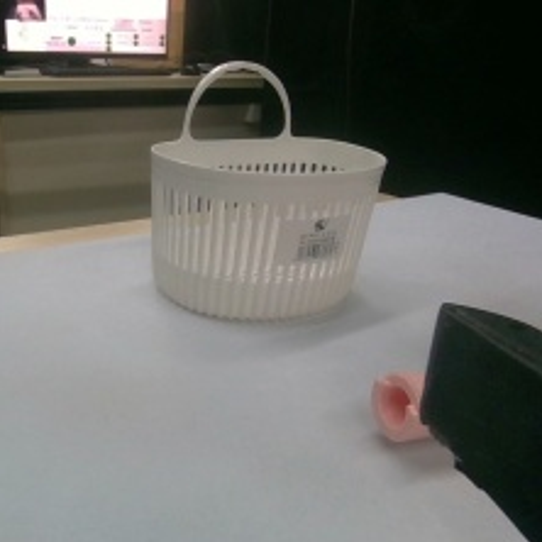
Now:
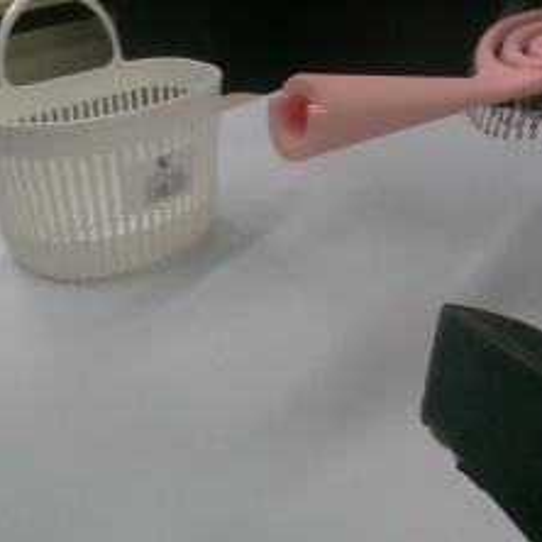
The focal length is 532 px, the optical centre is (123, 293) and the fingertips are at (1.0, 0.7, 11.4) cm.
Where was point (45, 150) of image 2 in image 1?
[218, 192]
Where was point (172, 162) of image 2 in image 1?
[328, 227]
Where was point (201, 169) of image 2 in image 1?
[350, 242]
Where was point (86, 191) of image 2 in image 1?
[245, 236]
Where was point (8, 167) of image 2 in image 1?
[179, 200]
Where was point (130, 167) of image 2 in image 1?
[290, 222]
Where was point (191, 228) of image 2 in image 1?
[329, 293]
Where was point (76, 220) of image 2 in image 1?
[228, 261]
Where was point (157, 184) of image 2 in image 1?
[310, 243]
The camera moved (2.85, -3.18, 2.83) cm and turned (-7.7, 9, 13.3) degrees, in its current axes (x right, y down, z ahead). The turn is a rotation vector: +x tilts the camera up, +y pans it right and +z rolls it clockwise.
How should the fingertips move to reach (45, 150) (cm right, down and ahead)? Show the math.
In image 1: (218, 192)
Lens distortion: small
Corrected for the turn = (218, 192) rotated by (7.7, -9, -13.3) degrees = (101, 108)
Parallax in x = 101 - 45 = 56 px
Pixels from centre = 101 - 123 = -22 px
Depth = (focal length * move right - pixels from centre * move ahead) / parallax = (532 * 2.85 - (-22) * 2.83) / 56 = (1516.2 - (-62.26)) / 56 = 1578.46 / 56 = 28.2 cm
Right of the camera = (x - centre x) * depth / focal length = (45 - 123) * 28.2 / 532 = -4.1 cm
Down from the camera = (y - centre y) * depth / focal length = (150 - 293) * 28.2 / 532 = -7.6 cm
From the fingertips = (right, down, depth) - fingertips = (-4.1, -7.6, 28.2) - (1.0, 0.7, 11.4) = (-5.1, -8.3, 16.8) cm
Would the fingertips close on that exact spot? no
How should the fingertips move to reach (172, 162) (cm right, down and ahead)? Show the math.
In image 1: (328, 227)
Lens distortion: small
Corrected for the turn = (328, 227) rotated by (7.7, -9, -13.3) degrees = (214, 122)
Parallax in x = 214 - 172 = 42 px
Pixels from centre = 214 - 123 = 91 px
Depth = (focal length * move right - pixels from centre * move ahead) / parallax = (532 * 2.85 - 91 * 2.83) / 42 = (1516.2 - 257.53) / 42 = 1258.67 / 42 = 30.0 cm
Right of the camera = (x - centre x) * depth / focal length = (172 - 123) * 30.0 / 532 = 2.8 cm
Down from the camera = (y - centre y) * depth / focal length = (162 - 293) * 30.0 / 532 = -7.4 cm
From the fingertips = (right, down, depth) - fingertips = (2.8, -7.4, 30.0) - (1.0, 0.7, 11.4) = (1.8, -8.1, 18.6) cm
Would the fingertips close on that exact spot? no
